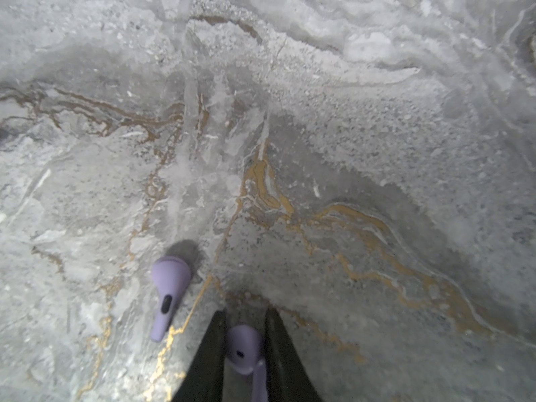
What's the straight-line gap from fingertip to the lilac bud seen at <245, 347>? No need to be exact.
0.01 m

